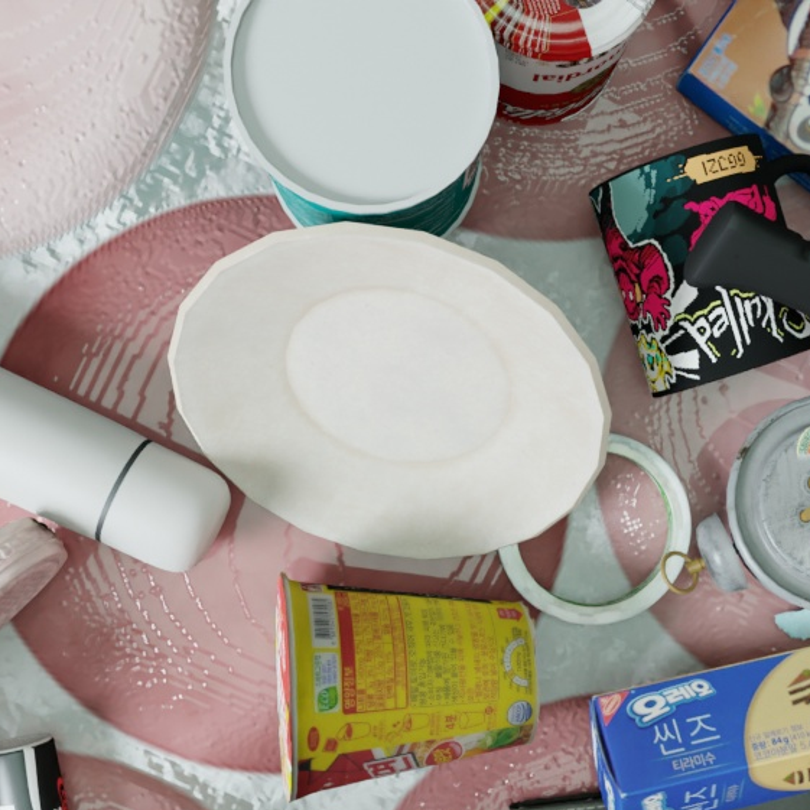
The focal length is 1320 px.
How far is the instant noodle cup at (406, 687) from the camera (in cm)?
60.2
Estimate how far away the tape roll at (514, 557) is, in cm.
64.2
